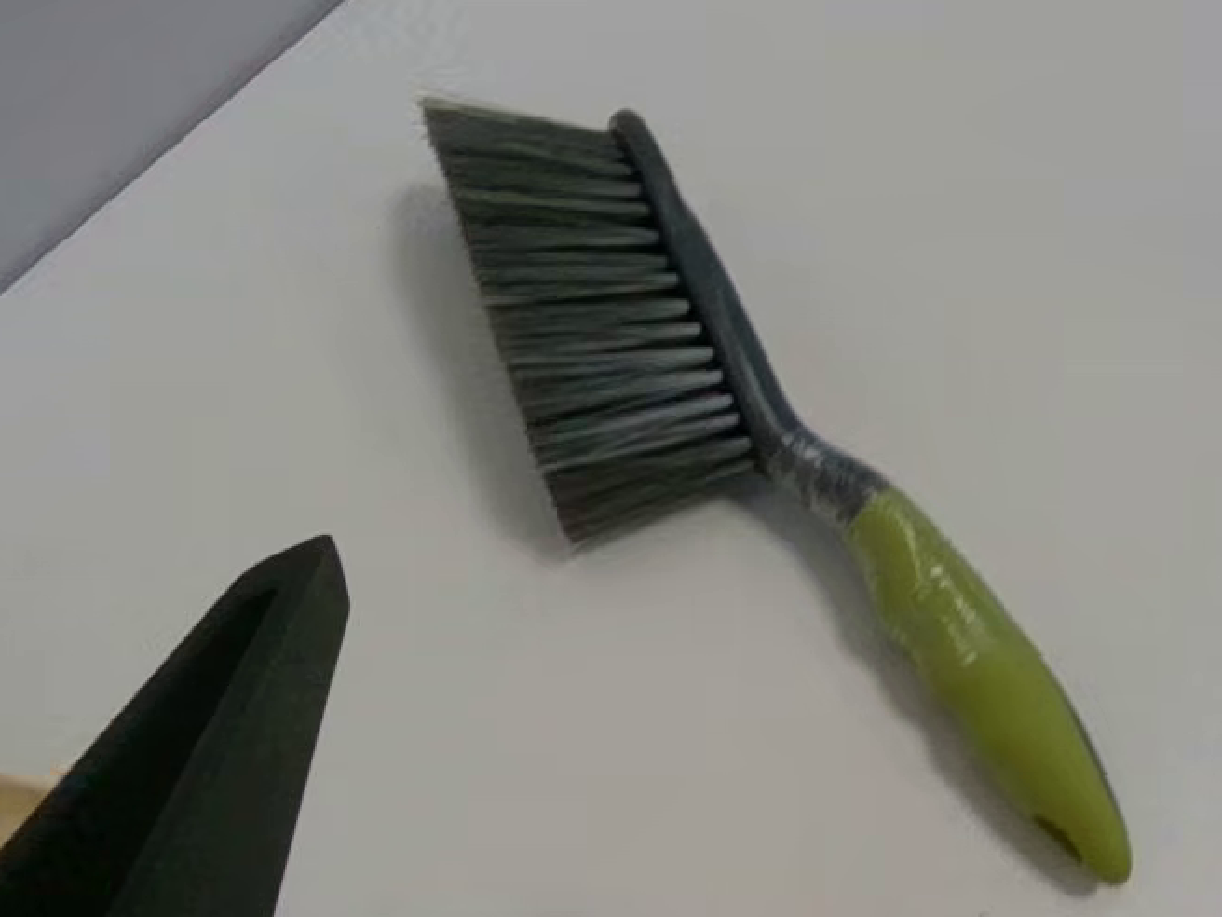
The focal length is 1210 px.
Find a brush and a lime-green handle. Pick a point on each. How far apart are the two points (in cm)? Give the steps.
Brush: pixel (652, 403), depth ≈ 33.3 cm
Lime-green handle: pixel (958, 636), depth ≈ 30.7 cm
Gap across the image ≈ 10.2 cm
Depth gap = 33.3 − 30.7 = 2.6 cm
Total distance = √(gap across the image² + depth gap²) = √(10.2² + 2.6²) = 10.5 cm
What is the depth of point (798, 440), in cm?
33.1
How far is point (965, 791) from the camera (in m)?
0.32
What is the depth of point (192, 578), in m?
0.37
